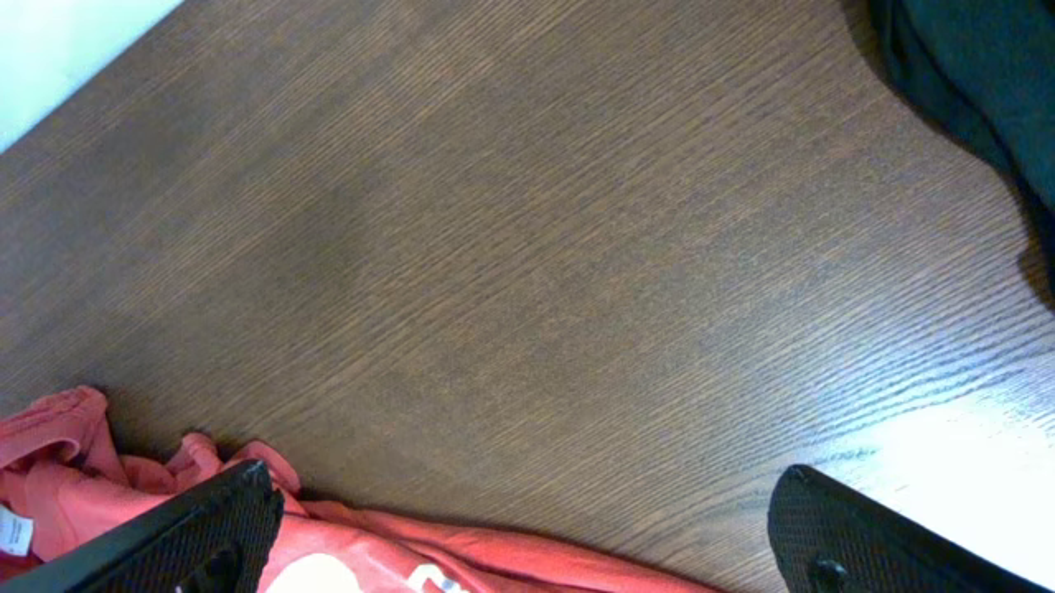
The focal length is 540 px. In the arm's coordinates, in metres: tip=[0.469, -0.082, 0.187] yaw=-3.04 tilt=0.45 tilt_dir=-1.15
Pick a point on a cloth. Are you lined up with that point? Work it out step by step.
Cloth: pixel (78, 486)
Spot straight below the gripper: (578, 360)
Gap right in the picture ≈ -0.266 m
Gap up in the picture ≈ -0.070 m
Picture right, in the arm's axes = (cos(yaw), sin(yaw)) = (cos(-3.04), sin(-3.04)) = (-0.995, -0.101)
Picture up, in the arm's axes = (-sin(yaw), cos(yaw)) = (0.101, -0.995)
Move = gap right * picture right + gap up * picture up = -0.266 * (-0.995, -0.101) + (-0.070) * (0.101, -0.995) = (0.258, 0.097) m
Goal = tip + move = (0.469, -0.082) + (0.258, 0.097) = (0.727, 0.015) m
Length of the move = sqrt(0.258^2 + 0.097^2) = 0.276 m
Lined up (within 0.02 m)? 0.276 >= 0.02, so no
